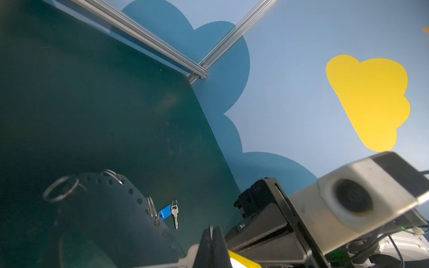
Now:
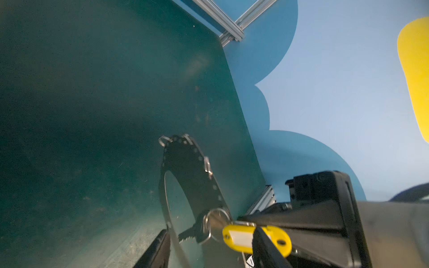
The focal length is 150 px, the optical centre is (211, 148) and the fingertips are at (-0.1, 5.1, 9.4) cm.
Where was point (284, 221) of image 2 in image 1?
[241, 242]
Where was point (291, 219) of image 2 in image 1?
[246, 237]
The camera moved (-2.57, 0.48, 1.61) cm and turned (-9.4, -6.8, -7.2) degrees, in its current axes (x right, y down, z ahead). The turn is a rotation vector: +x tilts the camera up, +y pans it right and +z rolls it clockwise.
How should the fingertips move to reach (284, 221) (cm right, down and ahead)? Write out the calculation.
Match in image 1: (241, 242)
Lens distortion: small
With the camera's turn undone = (241, 242) rotated by (9.4, 6.8, 7.2) degrees = (247, 216)
Parallax in x = 247 − 284 = -37 px
Pixels from centre = 247 − 211 = 36 px
Depth = (focal length × move right − pixels from centre × move ahead) ÷ parallax = (150 × (-2.57) − 36 × 1.61) ÷ (-37) = (-385.5 − 57.96) ÷ (-37) = -443.46 ÷ (-37) = 12.0 cm
Right of the camera ≈ 5.9 cm
Down from the camera ≈ 5.4 cm
Offset = (right, down, depth) − fingertips = (5.9, 5.4, 12.0) − (-0.1, 5.1, 9.4) = (6.0, 0.3, 2.6) cm
Between the fingers? no
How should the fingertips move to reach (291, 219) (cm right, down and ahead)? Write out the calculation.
Match in image 1: (246, 237)
Lens distortion: small
With the camera's turn undone = (246, 237) rotated by (9.4, 6.8, 7.2) degrees = (252, 213)
Parallax in x = 252 − 291 = -39 px
Pixels from centre = 252 − 211 = 41 px
Depth = (focal length × move right − pixels from centre × move ahead) ÷ parallax = (150 × (-2.57) − 41 × 1.61) ÷ (-39) = (-385.5 − 66.01) ÷ (-39) = -451.51 ÷ (-39) = 11.6 cm
Right of the camera ≈ 6.2 cm
Down from the camera ≈ 5.1 cm
Offset = (right, down, depth) − fingertips = (6.2, 5.1, 11.6) − (-0.1, 5.1, 9.4) = (6.3, 0.0, 2.2) cm
Between the fingers? no
